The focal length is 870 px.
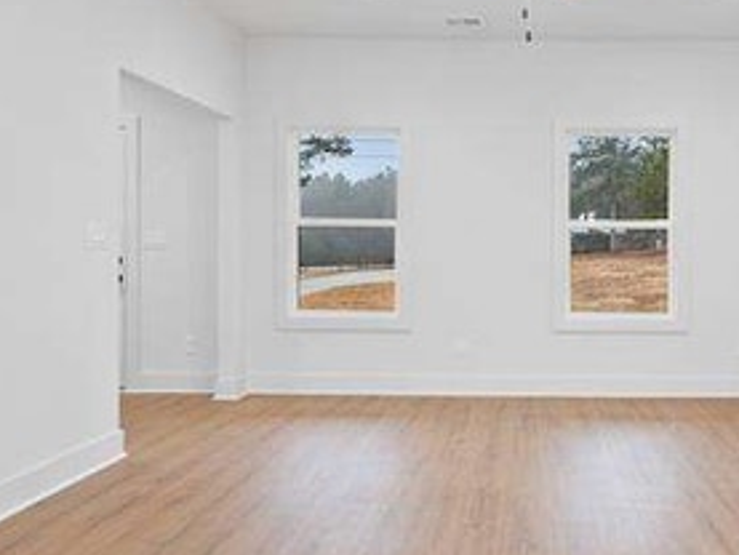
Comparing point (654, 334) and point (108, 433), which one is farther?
point (654, 334)

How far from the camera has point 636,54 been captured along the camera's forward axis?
6.72m

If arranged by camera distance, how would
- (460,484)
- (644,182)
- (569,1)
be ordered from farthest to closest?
(644,182), (569,1), (460,484)

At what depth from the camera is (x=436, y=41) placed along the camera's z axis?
698 cm

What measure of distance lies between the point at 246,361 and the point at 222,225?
1.10 metres

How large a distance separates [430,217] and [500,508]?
3.63 metres

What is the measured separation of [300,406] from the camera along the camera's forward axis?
259 inches

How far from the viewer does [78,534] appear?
3.64 metres

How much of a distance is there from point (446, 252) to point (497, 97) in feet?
4.27

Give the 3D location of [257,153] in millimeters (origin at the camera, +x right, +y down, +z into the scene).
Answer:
(-844, -979, 7246)

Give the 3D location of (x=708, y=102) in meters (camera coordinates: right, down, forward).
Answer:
(2.70, -1.40, 6.61)

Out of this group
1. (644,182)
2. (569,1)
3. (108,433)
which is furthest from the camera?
(644,182)

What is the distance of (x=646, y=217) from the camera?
686 centimetres

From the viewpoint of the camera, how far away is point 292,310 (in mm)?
7275

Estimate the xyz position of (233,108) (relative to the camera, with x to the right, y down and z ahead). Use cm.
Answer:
(-99, -128, 699)

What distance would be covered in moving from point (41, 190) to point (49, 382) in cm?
89

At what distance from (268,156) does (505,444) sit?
3.33 meters

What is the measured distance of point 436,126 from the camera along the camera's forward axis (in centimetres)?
702

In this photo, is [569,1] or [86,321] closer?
[86,321]

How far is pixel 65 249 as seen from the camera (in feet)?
14.9

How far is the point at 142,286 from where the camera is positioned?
7511mm

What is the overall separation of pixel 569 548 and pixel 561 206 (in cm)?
411

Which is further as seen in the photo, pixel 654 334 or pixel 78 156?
pixel 654 334
